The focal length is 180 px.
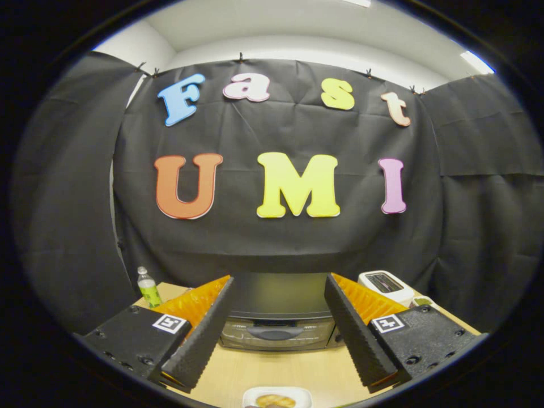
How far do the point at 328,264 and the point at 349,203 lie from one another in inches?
12.21

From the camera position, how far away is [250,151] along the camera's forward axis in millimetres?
733

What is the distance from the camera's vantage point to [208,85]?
0.720 m

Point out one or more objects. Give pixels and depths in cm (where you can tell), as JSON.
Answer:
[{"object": "green bottle", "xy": [148, 287], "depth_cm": 38.9}, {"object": "food", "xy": [275, 401]}, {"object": "table", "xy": [283, 371]}, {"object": "white plate", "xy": [299, 392]}, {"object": "white toaster", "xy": [386, 285], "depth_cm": 40.8}, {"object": "toaster oven", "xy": [277, 326], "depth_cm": 27.5}]

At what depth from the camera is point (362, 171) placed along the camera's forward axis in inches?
29.60

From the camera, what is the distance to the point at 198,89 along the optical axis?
716 millimetres

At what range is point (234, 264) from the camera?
26.68 inches

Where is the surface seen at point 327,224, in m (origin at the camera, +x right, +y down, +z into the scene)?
(0.224, 0.096, 0.714)

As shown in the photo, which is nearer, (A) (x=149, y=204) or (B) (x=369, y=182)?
(A) (x=149, y=204)

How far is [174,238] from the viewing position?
665mm

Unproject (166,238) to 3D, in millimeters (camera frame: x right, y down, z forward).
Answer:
(-445, 165, 662)

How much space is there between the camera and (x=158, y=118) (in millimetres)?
688

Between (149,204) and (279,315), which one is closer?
(279,315)

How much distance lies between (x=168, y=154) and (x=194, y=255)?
516 millimetres

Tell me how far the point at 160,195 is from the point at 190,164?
0.200 metres

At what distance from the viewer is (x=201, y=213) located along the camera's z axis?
68.4 centimetres

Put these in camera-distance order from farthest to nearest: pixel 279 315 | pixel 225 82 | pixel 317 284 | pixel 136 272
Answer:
pixel 225 82 > pixel 136 272 > pixel 317 284 > pixel 279 315
